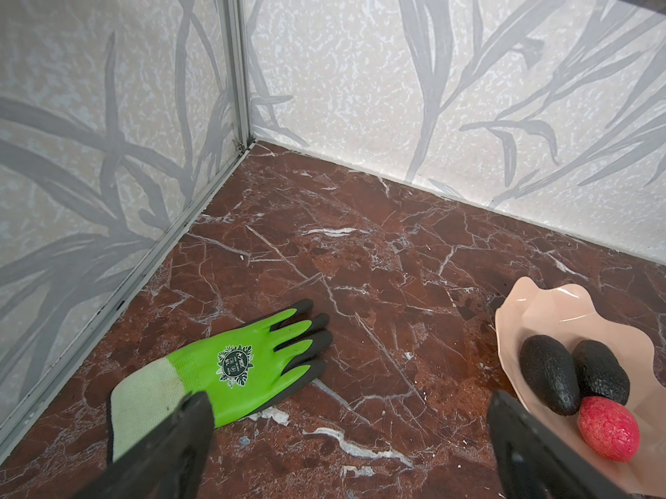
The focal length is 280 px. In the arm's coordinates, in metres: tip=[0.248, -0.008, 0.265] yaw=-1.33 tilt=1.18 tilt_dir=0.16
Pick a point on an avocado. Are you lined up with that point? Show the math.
Avocado: at (546, 361)
Spot straight below the gripper: (296, 474)
Gap right in the image ≈ 0.307 m
Gap up in the image ≈ 0.107 m
Image right, in the arm's axes = (cos(yaw), sin(yaw)) = (cos(-1.33), sin(-1.33)) = (0.238, -0.971)
Image up, in the arm's axes = (-sin(yaw), cos(yaw)) = (0.971, 0.238)
Move = gap right × image right + gap up × image up = 0.307 × (0.238, -0.971) + 0.107 × (0.971, 0.238) = (0.177, -0.273) m
Target = tip + move = (0.248, -0.008) + (0.177, -0.273) = (0.425, -0.281) m
Length of the move = √(0.177² + (-0.273)²) = 0.325 m
Lined up (within 0.02 m)? 0.325 ≥ 0.02, so no
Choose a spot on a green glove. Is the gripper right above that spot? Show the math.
Green glove: at (252, 364)
Spot straight below the gripper: (296, 474)
Gap right in the image ≈ -0.063 m
Gap up in the image ≈ 0.095 m
Image right, in the arm's axes = (cos(yaw), sin(yaw)) = (cos(-1.33), sin(-1.33)) = (0.238, -0.971)
Image up, in the arm's axes = (-sin(yaw), cos(yaw)) = (0.971, 0.238)
Move = gap right × image right + gap up × image up = -0.063 × (0.238, -0.971) + 0.095 × (0.971, 0.238) = (0.077, 0.084) m
Target = tip + move = (0.248, -0.008) + (0.077, 0.084) = (0.325, 0.076) m
Length of the move = √(0.077² + 0.084²) = 0.114 m
Lined up (within 0.02 m)? 0.114 ≥ 0.02, so no
